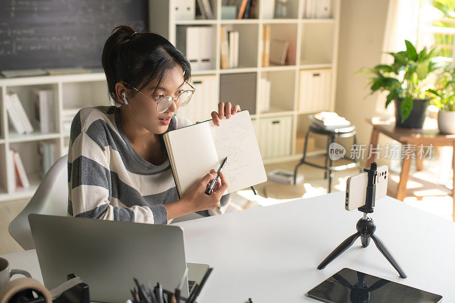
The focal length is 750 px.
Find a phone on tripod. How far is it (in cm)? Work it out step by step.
Position in the image: (360, 187)
Edge pixels: (344, 201), (388, 172)
Size in the image = sqrt((388 - 344)**2 + (201 - 172)**2) = 53 px
Real size ~ 10.7 cm
Depth = focal length * real size / size in the image = 750 * 10.7 / 53 = 151.4 cm
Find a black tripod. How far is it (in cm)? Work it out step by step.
Position in the image: (365, 228)
Edge pixels: (363, 246), (374, 162)
Size in the image = sqrt((374 - 363)**2 + (246 - 162)**2) = 85 px
Real size ~ 17.7 cm
Depth = focal length * real size / size in the image = 750 * 17.7 / 85 = 156.2 cm
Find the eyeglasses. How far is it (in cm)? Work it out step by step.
Position in the image: (170, 99)
Edge pixels: (124, 83), (192, 96)
Size in the image = sqrt((192 - 124)**2 + (96 - 83)**2) = 69 px
Real size ~ 15.8 cm
Depth = focal length * real size / size in the image = 750 * 15.8 / 69 = 171.7 cm
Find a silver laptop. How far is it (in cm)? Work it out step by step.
Position in the image: (110, 254)
Edge pixels: (35, 244), (207, 268)
Size in the image = sqrt((207 - 35)**2 + (268 - 244)**2) = 174 px
Real size ~ 31.2 cm
Depth = focal length * real size / size in the image = 750 * 31.2 / 174 = 134.5 cm
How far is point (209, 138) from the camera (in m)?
1.755
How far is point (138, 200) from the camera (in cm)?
177.1
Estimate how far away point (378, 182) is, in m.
1.572
